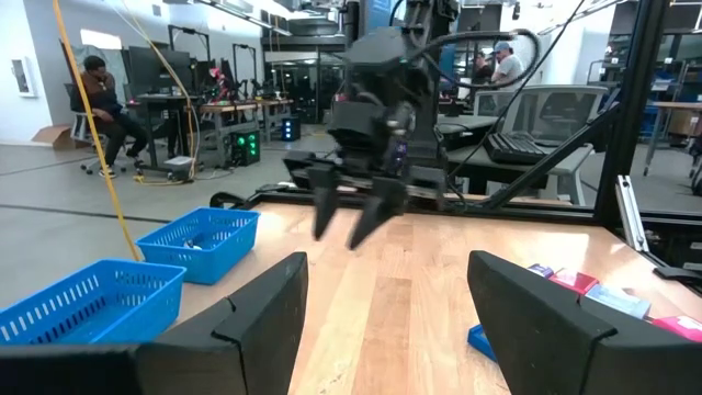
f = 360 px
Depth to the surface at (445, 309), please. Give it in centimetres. 42.9 cm
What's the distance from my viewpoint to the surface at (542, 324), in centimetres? 7.1 cm
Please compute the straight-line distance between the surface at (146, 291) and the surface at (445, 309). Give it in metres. 0.350 m
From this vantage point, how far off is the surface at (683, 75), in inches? 146.1 in
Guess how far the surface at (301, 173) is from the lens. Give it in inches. 16.4 in
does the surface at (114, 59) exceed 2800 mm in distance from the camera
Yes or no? yes
